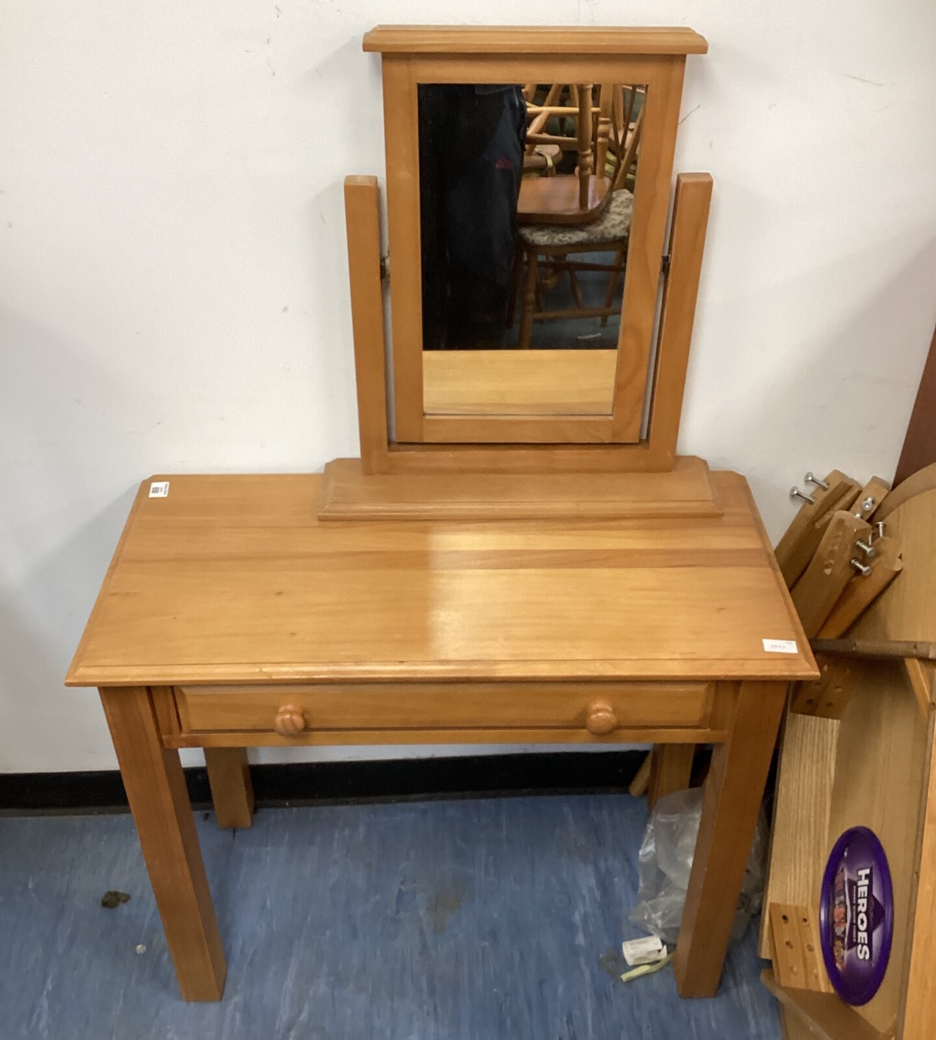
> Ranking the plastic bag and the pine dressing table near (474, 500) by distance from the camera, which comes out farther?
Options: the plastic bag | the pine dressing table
the plastic bag
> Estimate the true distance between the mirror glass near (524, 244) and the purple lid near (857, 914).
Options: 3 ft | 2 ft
3 ft
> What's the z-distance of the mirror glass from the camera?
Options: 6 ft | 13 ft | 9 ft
6 ft
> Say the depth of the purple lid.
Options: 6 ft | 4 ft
6 ft
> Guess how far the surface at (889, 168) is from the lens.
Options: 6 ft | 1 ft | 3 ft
6 ft
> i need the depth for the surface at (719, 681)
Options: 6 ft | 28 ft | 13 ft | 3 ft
6 ft
